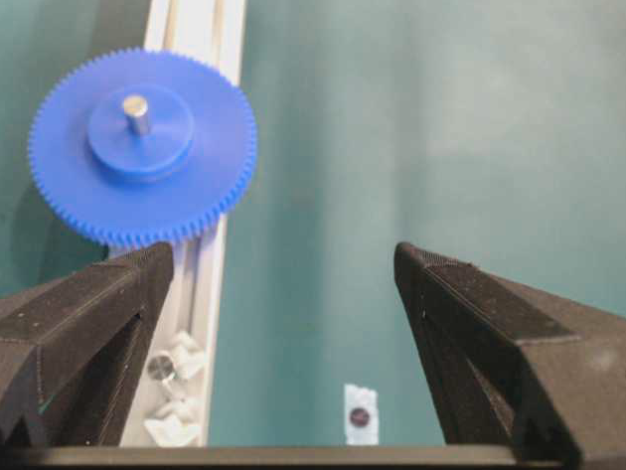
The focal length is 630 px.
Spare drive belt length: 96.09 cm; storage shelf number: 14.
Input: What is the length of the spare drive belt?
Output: The spare drive belt is 96.09 cm long.
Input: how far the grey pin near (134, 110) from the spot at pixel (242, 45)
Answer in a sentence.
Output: The vector from the grey pin near (134, 110) to the spot at pixel (242, 45) has a length of 6 inches.
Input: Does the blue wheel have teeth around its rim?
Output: Yes, the blue wheel has small teeth all around its rim.
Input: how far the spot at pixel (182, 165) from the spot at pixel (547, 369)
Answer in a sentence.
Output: The estimated distance from the spot at pixel (547, 369) to the spot at pixel (182, 165) is 11 inches.
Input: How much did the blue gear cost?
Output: I can't tell the gear's price from the photo.
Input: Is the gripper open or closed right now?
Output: It's open.
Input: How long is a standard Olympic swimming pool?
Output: A standard Olympic swimming pool is 50 metres long.
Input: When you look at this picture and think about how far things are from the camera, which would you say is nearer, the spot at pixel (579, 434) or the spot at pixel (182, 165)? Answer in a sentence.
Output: Comparing how far the spot at pixel (579, 434) and the spot at pixel (182, 165) are from the camera, the nearer is the spot at pixel (579, 434).
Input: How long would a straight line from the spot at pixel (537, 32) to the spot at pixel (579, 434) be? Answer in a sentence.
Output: The vector from the spot at pixel (537, 32) to the spot at pixel (579, 434) has a length of 17 inches.
